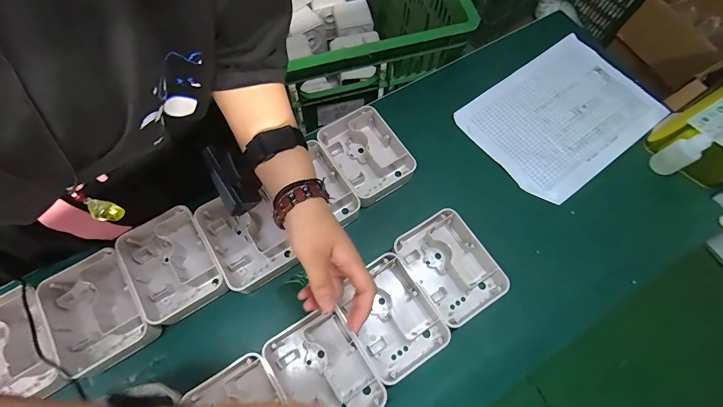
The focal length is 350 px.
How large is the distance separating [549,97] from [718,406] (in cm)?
55.4

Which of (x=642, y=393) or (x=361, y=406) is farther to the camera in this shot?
(x=642, y=393)

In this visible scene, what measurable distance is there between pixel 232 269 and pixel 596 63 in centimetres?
65.5

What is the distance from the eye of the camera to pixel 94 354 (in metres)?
0.42

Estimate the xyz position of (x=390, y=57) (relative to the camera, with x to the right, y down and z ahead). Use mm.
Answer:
(45, -224, 539)

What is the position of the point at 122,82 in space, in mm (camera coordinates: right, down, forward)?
(-141, -71, 208)

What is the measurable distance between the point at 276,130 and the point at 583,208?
1.426ft

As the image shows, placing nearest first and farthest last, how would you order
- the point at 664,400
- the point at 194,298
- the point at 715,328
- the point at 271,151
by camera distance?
the point at 271,151, the point at 194,298, the point at 715,328, the point at 664,400

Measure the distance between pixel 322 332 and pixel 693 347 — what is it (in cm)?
57.0

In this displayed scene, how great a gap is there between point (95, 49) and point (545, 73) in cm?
60.8

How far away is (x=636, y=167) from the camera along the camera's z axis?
20.80 inches

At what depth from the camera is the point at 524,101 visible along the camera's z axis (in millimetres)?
570

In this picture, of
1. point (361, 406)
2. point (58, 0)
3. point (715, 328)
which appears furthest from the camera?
point (715, 328)

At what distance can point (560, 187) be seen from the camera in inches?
19.89

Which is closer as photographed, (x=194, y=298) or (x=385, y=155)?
(x=194, y=298)

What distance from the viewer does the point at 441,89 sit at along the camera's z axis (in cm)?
59.0

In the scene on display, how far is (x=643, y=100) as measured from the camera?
0.56 m

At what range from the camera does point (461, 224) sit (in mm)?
455

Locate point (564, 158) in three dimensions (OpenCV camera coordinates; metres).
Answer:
(0.308, -0.068, 0.532)

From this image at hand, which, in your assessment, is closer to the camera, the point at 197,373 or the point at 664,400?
the point at 197,373

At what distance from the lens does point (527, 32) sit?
609mm

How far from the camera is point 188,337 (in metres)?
0.45

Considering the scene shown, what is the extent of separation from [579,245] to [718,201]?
0.692ft
